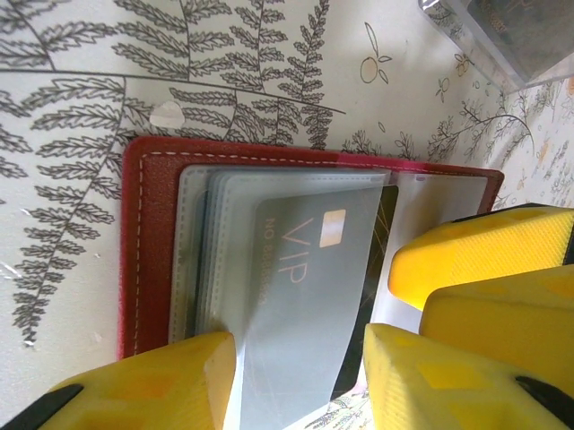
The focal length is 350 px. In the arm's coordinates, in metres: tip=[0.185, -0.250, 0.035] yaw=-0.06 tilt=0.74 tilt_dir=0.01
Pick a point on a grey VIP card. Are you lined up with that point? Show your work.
Grey VIP card: pixel (305, 269)
Going straight down, the gripper lands at: (263, 317)
Offset right in the picture ≈ 0.016 m
Offset up in the picture ≈ 0.010 m
Picture right, in the arm's axes = (cos(yaw), sin(yaw)) = (cos(-0.06), sin(-0.06)) = (0.998, -0.060)
Picture up, in the arm's axes = (-sin(yaw), cos(yaw)) = (0.060, 0.998)
Move = offset right × picture right + offset up × picture up = 0.016 × (0.998, -0.060) + 0.010 × (0.060, 0.998) = (0.017, 0.009) m
New position = tip + move = (0.185, -0.250) + (0.017, 0.009) = (0.202, -0.241) m
Length of the move = √(0.017² + 0.009²) = 0.019 m
Lined up (within 0.02 m)? 0.019 < 0.02, so yes
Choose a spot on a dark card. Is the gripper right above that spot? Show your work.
Dark card: pixel (383, 215)
Going straight down, the gripper lands at: (263, 317)
Offset right in the picture ≈ 0.060 m
Offset up in the picture ≈ 0.016 m
Picture right, in the arm's axes = (cos(yaw), sin(yaw)) = (cos(-0.06), sin(-0.06)) = (0.998, -0.060)
Picture up, in the arm's axes = (-sin(yaw), cos(yaw)) = (0.060, 0.998)
Move = offset right × picture right + offset up × picture up = 0.060 × (0.998, -0.060) + 0.016 × (0.060, 0.998) = (0.061, 0.012) m
New position = tip + move = (0.185, -0.250) + (0.061, 0.012) = (0.246, -0.238) m
Length of the move = √(0.061² + 0.012²) = 0.062 m
Lined up (within 0.02 m)? 0.062 ≥ 0.02, so no
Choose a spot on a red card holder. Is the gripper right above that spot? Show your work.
Red card holder: pixel (152, 243)
Going straight down, the gripper lands at: (263, 317)
Offset right in the picture ≈ -0.026 m
Offset up in the picture ≈ 0.032 m
Picture right, in the arm's axes = (cos(yaw), sin(yaw)) = (cos(-0.06), sin(-0.06)) = (0.998, -0.060)
Picture up, in the arm's axes = (-sin(yaw), cos(yaw)) = (0.060, 0.998)
Move = offset right × picture right + offset up × picture up = -0.026 × (0.998, -0.060) + 0.032 × (0.060, 0.998) = (-0.024, 0.033) m
New position = tip + move = (0.185, -0.250) + (-0.024, 0.033) = (0.161, -0.217) m
Length of the move = √((-0.024)² + 0.033²) = 0.041 m
Lined up (within 0.02 m)? 0.041 ≥ 0.02, so no
